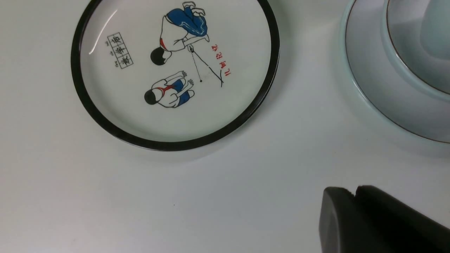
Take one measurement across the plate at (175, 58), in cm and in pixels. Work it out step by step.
Physical span ≈ 18.0 cm
Edge pixels: (72, 75), (274, 75)
Span in the image = 274 − 72 = 202 px
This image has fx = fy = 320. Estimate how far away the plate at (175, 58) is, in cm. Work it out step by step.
Depth = focal length × physical span ÷ span in the image = 320 × 18.0 ÷ 202 = 28.5 cm
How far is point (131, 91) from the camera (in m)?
0.30
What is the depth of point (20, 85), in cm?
31.2
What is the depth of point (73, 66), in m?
0.29
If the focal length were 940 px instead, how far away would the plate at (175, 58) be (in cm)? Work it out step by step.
Depth = focal length × physical span ÷ span in the image = 940 × 18.0 ÷ 202 = 83.8 cm
